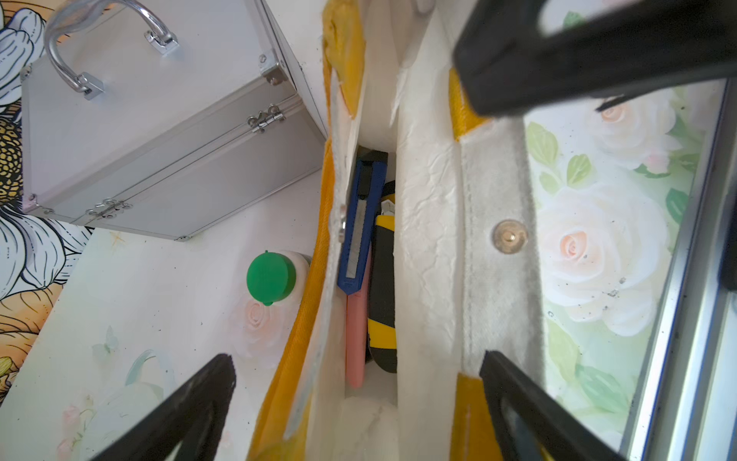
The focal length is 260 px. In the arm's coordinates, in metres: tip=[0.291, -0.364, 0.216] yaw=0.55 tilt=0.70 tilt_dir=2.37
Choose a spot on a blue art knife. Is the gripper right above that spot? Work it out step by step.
Blue art knife: pixel (361, 223)
Where the gripper would land: (398, 309)
Error right in the image ~ -0.026 m
Error up in the image ~ 0.079 m
Image right, in the arm's axes = (cos(yaw), sin(yaw)) = (cos(0.55), sin(0.55)) = (0.853, 0.523)
Image up, in the arm's axes = (-sin(yaw), cos(yaw)) = (-0.523, 0.853)
Move = error right * image right + error up * image up = -0.026 * (0.853, 0.523) + 0.079 * (-0.523, 0.853) = (-0.063, 0.054) m
Target = tip + move = (0.291, -0.364) + (-0.063, 0.054) = (0.228, -0.310) m
Length of the move = sqrt((-0.063)**2 + 0.054**2) = 0.083 m
Lined up (within 0.02 m)? 0.083 >= 0.02, so no
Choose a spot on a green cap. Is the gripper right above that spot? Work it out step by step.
Green cap: pixel (271, 279)
Where the gripper would land: (398, 309)
Error right in the image ~ -0.100 m
Error up in the image ~ 0.032 m
Image right, in the arm's axes = (cos(yaw), sin(yaw)) = (cos(0.55), sin(0.55)) = (0.853, 0.523)
Image up, in the arm's axes = (-sin(yaw), cos(yaw)) = (-0.523, 0.853)
Move = error right * image right + error up * image up = -0.100 * (0.853, 0.523) + 0.032 * (-0.523, 0.853) = (-0.102, -0.025) m
Target = tip + move = (0.291, -0.364) + (-0.102, -0.025) = (0.189, -0.389) m
Length of the move = sqrt((-0.102)**2 + (-0.025)**2) = 0.105 m
Lined up (within 0.02 m)? 0.105 >= 0.02, so no
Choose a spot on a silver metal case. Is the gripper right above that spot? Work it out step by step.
Silver metal case: pixel (139, 131)
Where the gripper would land: (398, 309)
Error right in the image ~ -0.198 m
Error up in the image ~ 0.145 m
Image right, in the arm's axes = (cos(yaw), sin(yaw)) = (cos(0.55), sin(0.55)) = (0.853, 0.523)
Image up, in the arm's axes = (-sin(yaw), cos(yaw)) = (-0.523, 0.853)
Move = error right * image right + error up * image up = -0.198 * (0.853, 0.523) + 0.145 * (-0.523, 0.853) = (-0.245, 0.020) m
Target = tip + move = (0.291, -0.364) + (-0.245, 0.020) = (0.046, -0.344) m
Length of the move = sqrt((-0.245)**2 + 0.020**2) = 0.246 m
Lined up (within 0.02 m)? 0.246 >= 0.02, so no
